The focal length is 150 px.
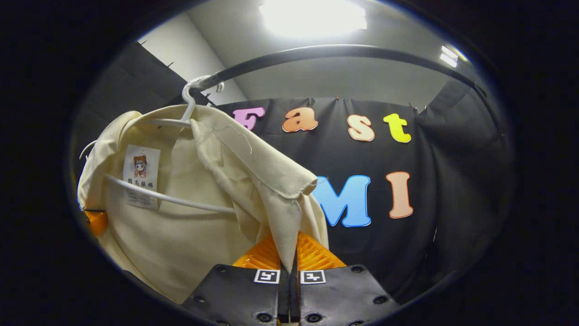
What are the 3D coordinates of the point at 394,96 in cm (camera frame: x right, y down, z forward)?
(179.6, -131.7, 178.3)

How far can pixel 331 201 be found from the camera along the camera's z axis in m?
0.665

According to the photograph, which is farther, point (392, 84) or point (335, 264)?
point (392, 84)

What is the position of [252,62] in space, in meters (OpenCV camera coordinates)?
(-0.041, -0.128, 0.124)

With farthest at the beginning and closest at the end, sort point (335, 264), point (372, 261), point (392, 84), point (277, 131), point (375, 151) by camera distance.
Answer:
point (392, 84)
point (277, 131)
point (375, 151)
point (372, 261)
point (335, 264)

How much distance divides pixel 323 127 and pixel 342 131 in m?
0.123

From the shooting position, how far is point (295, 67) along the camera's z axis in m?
1.806

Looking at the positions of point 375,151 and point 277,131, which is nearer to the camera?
point 375,151

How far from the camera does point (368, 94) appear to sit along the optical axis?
197.9 cm

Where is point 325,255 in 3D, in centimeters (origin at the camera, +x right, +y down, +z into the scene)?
(2.6, 7.6, 8.5)

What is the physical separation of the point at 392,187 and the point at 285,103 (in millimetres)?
951

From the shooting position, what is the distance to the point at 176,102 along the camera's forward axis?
803mm

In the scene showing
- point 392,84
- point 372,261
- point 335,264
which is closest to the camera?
point 335,264

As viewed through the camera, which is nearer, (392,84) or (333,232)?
(333,232)

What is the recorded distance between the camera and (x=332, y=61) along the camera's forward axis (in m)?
1.582

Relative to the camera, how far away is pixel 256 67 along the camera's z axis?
128mm

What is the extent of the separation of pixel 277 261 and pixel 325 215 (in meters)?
0.625

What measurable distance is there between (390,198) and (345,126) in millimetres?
551

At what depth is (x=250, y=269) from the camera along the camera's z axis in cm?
6.2

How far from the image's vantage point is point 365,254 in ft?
1.708

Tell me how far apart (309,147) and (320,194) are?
0.302 m

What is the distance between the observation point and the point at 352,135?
2.653ft

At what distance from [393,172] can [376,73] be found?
1952mm
